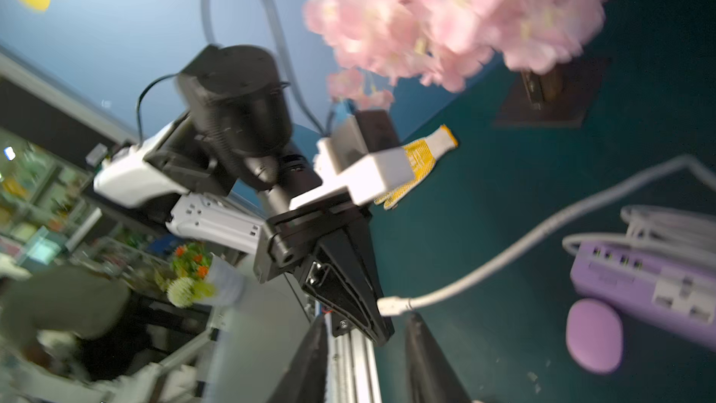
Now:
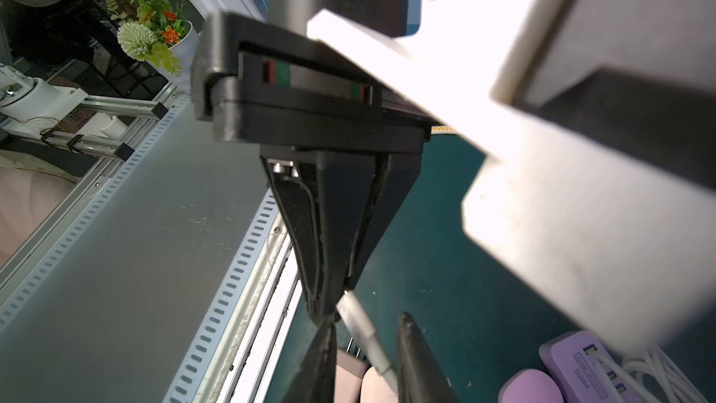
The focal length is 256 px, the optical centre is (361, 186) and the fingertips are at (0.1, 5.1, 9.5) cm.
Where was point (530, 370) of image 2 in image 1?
[573, 305]
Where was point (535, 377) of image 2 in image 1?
[580, 309]
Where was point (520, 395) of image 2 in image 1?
[580, 333]
